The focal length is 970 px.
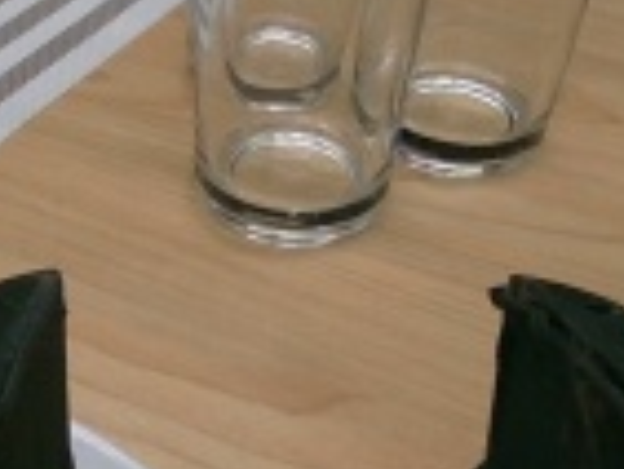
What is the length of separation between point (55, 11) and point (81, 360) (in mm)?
188

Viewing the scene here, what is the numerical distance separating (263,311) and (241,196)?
34 millimetres

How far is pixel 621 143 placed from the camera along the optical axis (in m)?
0.33

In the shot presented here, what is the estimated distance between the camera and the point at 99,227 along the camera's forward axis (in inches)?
10.61

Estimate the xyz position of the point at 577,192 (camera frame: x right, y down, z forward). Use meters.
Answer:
(0.078, -0.012, 0.302)

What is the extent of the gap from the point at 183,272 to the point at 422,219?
2.87 inches

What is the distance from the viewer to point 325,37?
231 millimetres

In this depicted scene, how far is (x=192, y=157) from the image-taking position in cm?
30.0

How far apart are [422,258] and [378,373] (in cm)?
4.7

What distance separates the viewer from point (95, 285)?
25.1 cm

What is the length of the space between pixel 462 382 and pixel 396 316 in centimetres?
2.6

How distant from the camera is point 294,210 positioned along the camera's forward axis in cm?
26.2

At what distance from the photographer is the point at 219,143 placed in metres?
0.26

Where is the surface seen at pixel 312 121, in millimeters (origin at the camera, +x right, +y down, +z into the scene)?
(-1, -28, 246)

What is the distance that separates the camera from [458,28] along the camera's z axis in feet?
0.91

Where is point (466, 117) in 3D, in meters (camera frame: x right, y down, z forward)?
(0.044, -0.034, 0.294)

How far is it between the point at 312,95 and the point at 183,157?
7.2 centimetres

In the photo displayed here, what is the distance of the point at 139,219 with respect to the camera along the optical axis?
0.28 meters
